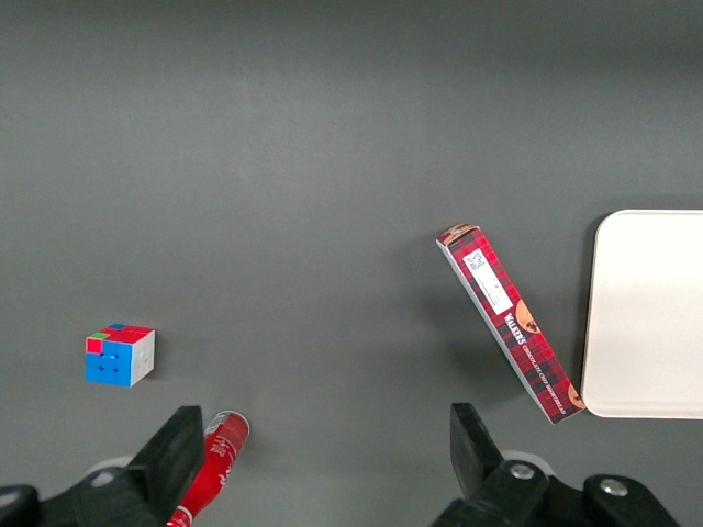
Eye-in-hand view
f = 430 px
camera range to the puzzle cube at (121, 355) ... 48.0 centimetres
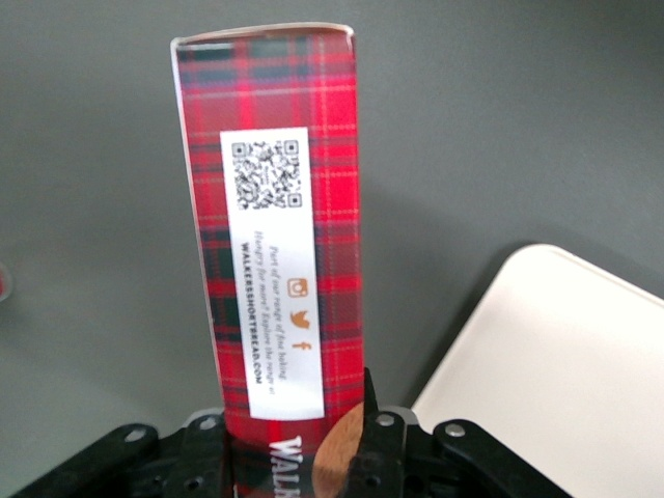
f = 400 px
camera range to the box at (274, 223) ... 9.1 centimetres
